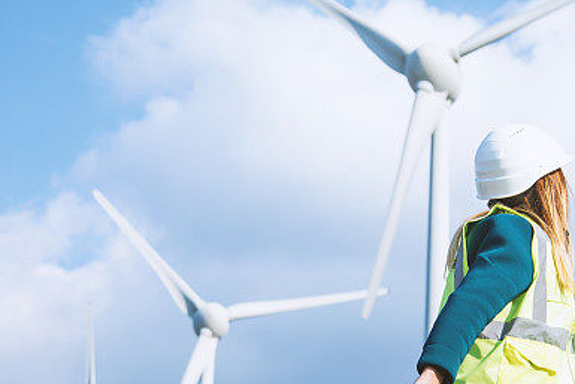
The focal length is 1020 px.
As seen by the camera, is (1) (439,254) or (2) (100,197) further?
(2) (100,197)

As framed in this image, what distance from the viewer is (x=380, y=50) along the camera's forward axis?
1575 centimetres

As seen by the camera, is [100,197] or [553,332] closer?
[553,332]

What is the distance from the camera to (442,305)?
3.33m

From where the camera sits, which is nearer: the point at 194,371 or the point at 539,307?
the point at 539,307

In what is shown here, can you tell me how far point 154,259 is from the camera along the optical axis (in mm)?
20902

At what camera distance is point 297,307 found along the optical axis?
829 inches

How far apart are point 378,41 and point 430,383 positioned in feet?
42.7

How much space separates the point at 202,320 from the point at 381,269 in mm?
10697

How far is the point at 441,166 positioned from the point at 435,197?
2.33ft

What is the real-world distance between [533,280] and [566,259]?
0.79 feet

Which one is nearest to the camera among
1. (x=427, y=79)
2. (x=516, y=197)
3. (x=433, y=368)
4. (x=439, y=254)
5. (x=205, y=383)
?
(x=433, y=368)

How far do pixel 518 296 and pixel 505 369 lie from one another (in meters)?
0.26

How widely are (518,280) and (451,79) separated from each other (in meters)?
12.0

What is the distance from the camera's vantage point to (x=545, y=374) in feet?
10.8

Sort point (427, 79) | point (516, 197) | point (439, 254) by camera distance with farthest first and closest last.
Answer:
1. point (427, 79)
2. point (439, 254)
3. point (516, 197)

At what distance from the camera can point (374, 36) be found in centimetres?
1569

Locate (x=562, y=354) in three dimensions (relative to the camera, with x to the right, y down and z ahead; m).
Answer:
(0.92, 0.55, 3.35)

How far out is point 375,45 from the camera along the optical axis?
15788 mm

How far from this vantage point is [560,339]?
132 inches

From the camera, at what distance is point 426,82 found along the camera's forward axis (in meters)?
14.9

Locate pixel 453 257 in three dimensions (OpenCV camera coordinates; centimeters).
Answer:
(60, 24, 364)

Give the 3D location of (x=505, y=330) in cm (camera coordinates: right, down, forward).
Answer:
(72, 46, 330)
